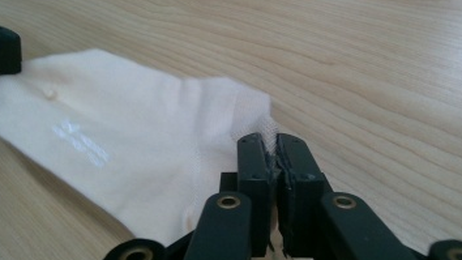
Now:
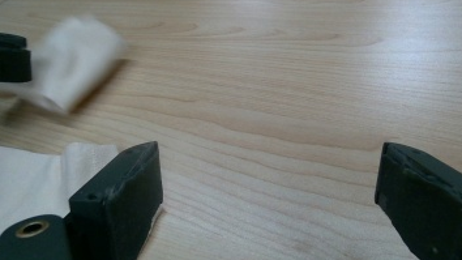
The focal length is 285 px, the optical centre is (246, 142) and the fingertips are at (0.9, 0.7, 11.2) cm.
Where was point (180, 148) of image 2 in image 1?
[318, 116]
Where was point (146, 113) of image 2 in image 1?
[276, 67]
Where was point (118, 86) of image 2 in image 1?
[241, 31]
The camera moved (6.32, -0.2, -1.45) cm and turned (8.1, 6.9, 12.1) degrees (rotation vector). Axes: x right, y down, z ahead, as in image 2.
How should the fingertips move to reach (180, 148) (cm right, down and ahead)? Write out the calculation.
In image 1: (318, 116)
Lens distortion: small
Corrected for the turn = (318, 116) rotated by (-8.1, -6.9, -12.1) degrees = (280, 146)
Parallax in x = 280 - 180 = 100 px
Pixels from centre = 280 - 246 = 34 px
Depth = (focal length * move right - pixels from centre * move ahead) / parallax = (285 * 6.32 - 34 * (-1.45)) / 100 = (1801.2 - (-49.3)) / 100 = 1850.5 / 100 = 18.5 cm
Right of the camera = (x - centre x) * depth / focal length = (180 - 246) * 18.5 / 285 = -4.3 cm
Down from the camera = (y - centre y) * depth / focal length = (148 - 142) * 18.5 / 285 = 0.4 cm
From the fingertips = (right, down, depth) - fingertips = (-4.3, 0.4, 18.5) - (0.9, 0.7, 11.2) = (-5.2, -0.3, 7.3) cm
Between the fingers? no
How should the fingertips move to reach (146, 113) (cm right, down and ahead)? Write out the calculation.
In image 1: (276, 67)
Lens distortion: small
Corrected for the turn = (276, 67) rotated by (-8.1, -6.9, -12.1) degrees = (230, 108)
Parallax in x = 230 - 146 = 84 px
Pixels from centre = 230 - 246 = -16 px
Depth = (focal length * move right - pixels from centre * move ahead) / parallax = (285 * 6.32 - (-16) * (-1.45)) / 84 = (1801.2 - 23.2) / 84 = 1778 / 84 = 21.2 cm
Right of the camera = (x - centre x) * depth / focal length = (146 - 246) * 21.2 / 285 = -7.4 cm
Down from the camera = (y - centre y) * depth / focal length = (113 - 142) * 21.2 / 285 = -2.2 cm
From the fingertips = (right, down, depth) - fingertips = (-7.4, -2.2, 21.2) - (0.9, 0.7, 11.2) = (-8.3, -2.9, 10.0) cm
Between the fingers? no
